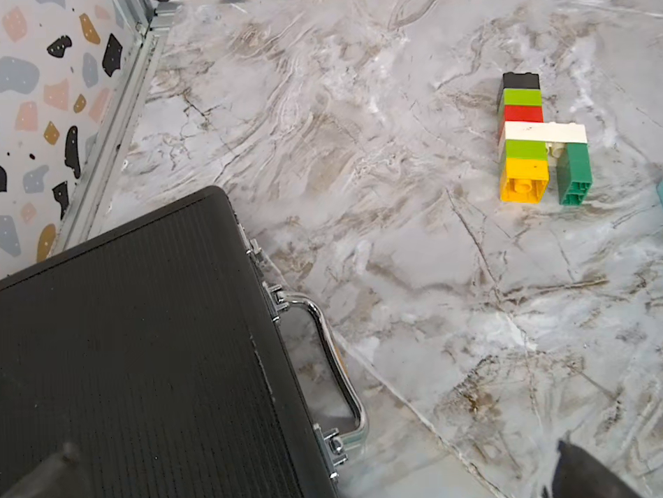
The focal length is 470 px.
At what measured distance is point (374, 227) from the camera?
404 mm

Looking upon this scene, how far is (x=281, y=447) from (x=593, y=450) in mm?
200

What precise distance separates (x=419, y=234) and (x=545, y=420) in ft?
0.50

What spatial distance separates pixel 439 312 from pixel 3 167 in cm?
42.5

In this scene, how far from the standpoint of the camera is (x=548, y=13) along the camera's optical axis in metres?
0.50

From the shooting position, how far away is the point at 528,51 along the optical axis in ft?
1.57

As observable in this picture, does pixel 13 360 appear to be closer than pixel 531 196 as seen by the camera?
Yes

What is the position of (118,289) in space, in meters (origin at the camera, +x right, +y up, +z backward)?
(-0.149, -0.026, -0.328)

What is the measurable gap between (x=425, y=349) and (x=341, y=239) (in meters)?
0.11

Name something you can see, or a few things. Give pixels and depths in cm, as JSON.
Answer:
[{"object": "dark green leg", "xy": [575, 174], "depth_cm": 37.3}, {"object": "ribbed black case", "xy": [149, 386], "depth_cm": 29.4}]

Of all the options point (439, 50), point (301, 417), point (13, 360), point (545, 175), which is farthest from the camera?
point (439, 50)

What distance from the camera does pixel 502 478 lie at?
1.028 ft

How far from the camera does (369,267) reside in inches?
15.31

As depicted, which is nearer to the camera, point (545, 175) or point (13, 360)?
point (13, 360)

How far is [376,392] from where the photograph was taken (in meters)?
0.34

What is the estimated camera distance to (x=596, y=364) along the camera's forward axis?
1.112ft

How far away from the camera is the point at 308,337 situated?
1.204 ft

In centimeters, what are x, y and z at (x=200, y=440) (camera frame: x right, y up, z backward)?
(-7.5, -10.2, -27.8)
